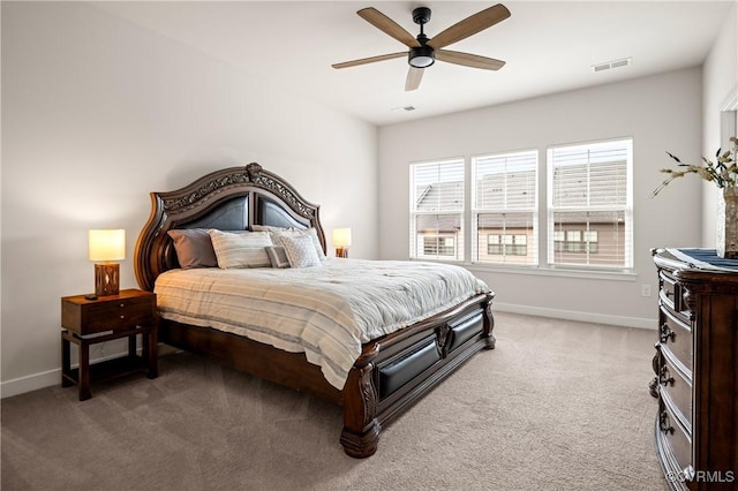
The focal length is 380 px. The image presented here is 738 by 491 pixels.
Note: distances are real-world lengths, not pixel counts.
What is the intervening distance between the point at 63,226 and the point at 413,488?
308 centimetres

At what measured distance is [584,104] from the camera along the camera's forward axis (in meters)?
4.65

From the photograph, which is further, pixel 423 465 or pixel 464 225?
pixel 464 225

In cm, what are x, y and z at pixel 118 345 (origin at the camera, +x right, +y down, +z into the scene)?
(-216, 86, 325)

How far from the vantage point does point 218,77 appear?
398cm

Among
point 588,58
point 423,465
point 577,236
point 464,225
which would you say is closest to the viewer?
point 423,465

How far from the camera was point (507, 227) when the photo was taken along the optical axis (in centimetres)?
532

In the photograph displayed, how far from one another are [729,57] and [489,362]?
10.4 feet

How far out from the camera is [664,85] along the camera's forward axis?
419 centimetres

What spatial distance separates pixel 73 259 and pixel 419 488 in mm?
3016

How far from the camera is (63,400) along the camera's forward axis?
2.56 metres

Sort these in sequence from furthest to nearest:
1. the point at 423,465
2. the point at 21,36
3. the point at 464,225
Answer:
the point at 464,225 → the point at 21,36 → the point at 423,465

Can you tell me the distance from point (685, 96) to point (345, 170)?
4.18 metres

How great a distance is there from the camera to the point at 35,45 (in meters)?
2.73

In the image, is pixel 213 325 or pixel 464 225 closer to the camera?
pixel 213 325

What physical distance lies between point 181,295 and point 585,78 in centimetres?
481

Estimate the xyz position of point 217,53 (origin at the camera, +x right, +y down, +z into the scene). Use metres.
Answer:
(-1.54, -1.94, 3.82)

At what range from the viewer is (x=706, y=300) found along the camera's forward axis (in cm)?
133

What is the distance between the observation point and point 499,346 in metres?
3.70

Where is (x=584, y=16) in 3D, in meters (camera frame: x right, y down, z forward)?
(1.76, -1.87, 3.09)

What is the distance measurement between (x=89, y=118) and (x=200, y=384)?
2302 millimetres

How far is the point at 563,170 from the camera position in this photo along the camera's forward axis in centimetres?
489

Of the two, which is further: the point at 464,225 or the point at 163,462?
the point at 464,225
